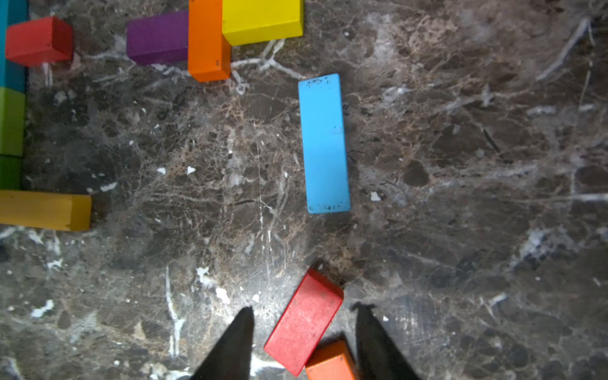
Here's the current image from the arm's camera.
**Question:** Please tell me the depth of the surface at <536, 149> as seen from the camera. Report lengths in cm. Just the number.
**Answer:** 13.3

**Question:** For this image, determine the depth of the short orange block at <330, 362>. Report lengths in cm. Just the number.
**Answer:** 14.0

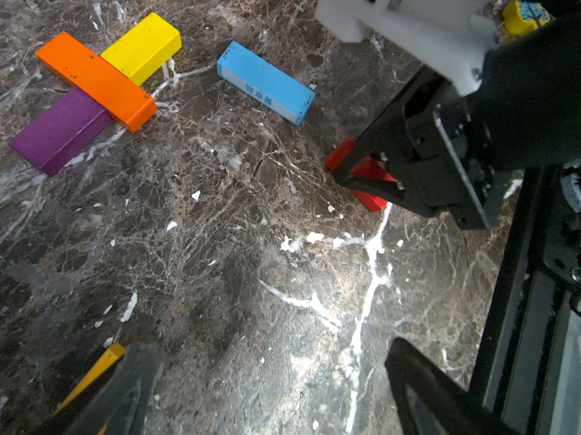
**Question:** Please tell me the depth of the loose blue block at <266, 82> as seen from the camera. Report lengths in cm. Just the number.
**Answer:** 20.8

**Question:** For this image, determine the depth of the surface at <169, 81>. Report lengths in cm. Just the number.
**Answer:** 20.0

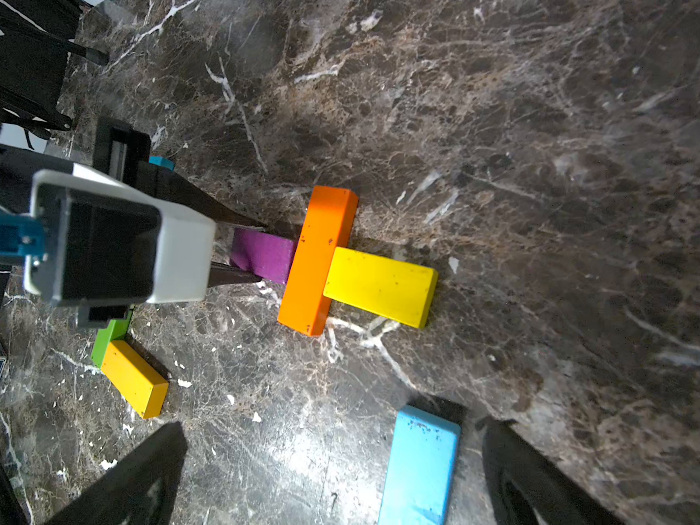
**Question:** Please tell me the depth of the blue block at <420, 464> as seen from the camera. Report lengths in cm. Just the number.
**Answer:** 14.1

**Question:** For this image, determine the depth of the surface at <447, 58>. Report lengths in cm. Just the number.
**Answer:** 18.8

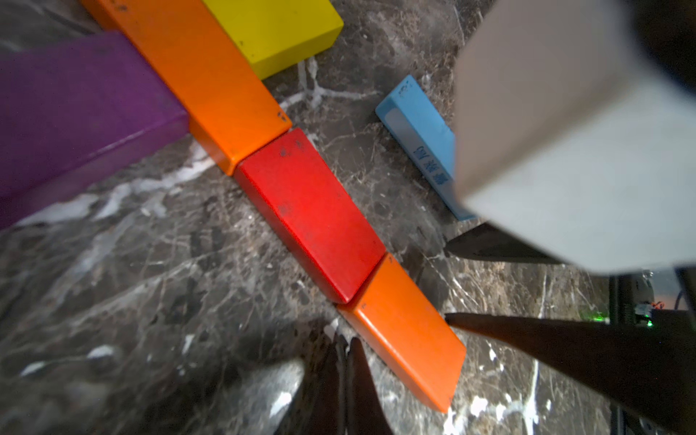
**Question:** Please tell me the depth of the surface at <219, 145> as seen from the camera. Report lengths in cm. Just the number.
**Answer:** 8.0

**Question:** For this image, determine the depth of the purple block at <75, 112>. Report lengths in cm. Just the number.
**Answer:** 6.3

